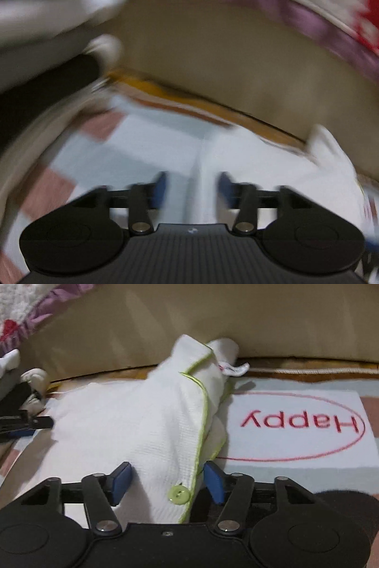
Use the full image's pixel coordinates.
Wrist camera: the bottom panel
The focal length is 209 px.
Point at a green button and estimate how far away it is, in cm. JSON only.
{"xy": [180, 495], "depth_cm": 12.5}
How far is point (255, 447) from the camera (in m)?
0.168
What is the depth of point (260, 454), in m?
0.161
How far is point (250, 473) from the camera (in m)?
0.152
